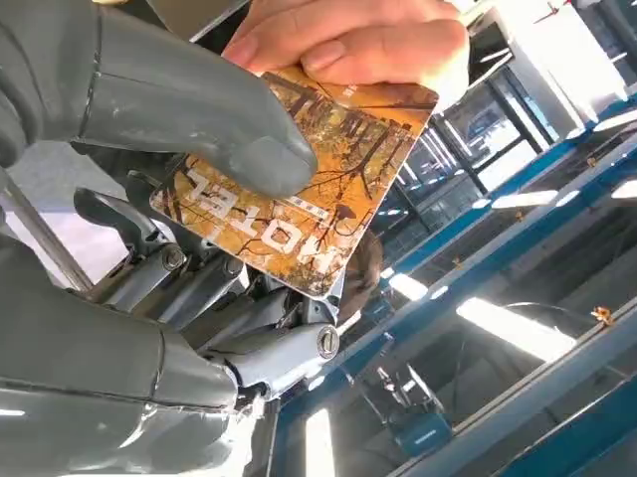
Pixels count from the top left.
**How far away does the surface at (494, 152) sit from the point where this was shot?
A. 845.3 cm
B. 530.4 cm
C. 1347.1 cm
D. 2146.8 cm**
B

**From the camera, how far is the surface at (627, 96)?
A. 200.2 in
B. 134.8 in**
A

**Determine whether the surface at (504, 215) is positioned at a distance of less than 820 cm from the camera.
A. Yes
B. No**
A

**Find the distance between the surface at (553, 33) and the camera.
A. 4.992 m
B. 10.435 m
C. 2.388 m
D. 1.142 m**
A

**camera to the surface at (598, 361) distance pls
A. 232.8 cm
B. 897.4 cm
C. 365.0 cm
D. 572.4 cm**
A

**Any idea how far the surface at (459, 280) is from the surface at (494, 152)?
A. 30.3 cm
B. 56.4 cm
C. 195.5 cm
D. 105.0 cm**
C

